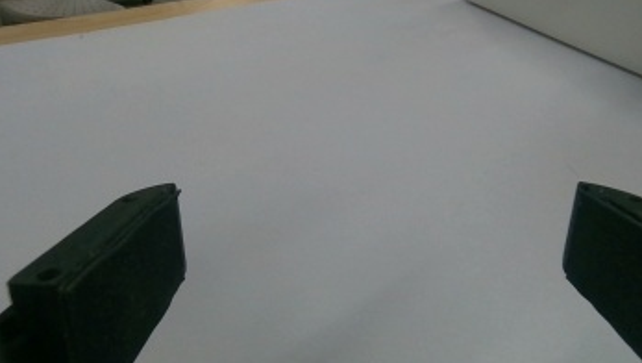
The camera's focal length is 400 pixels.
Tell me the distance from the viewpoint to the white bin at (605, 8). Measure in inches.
13 in
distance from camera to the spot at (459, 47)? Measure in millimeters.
367 mm
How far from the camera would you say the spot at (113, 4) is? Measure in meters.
1.67 m
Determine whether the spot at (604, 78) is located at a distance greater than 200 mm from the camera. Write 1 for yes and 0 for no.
1
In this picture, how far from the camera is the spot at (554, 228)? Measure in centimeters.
21 cm
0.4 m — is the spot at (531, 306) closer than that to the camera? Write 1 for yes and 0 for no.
1
